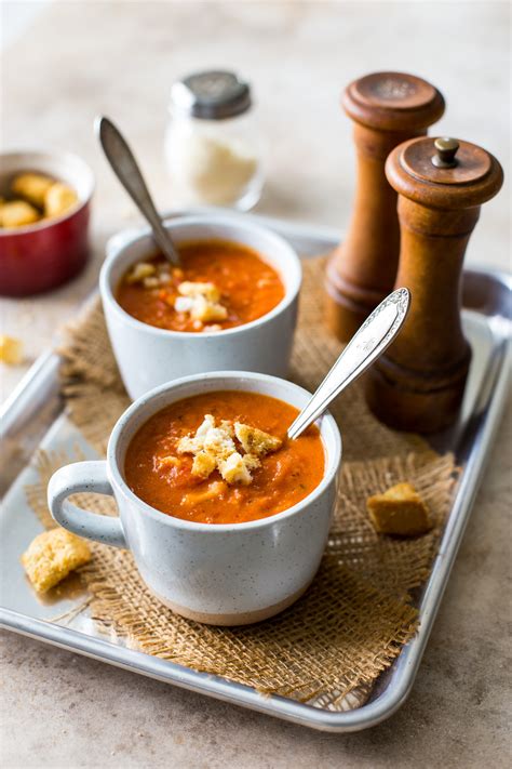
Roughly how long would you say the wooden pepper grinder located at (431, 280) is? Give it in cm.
14.7 centimetres
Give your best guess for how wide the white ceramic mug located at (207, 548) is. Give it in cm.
11.2 centimetres
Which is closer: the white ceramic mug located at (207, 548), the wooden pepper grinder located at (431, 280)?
the white ceramic mug
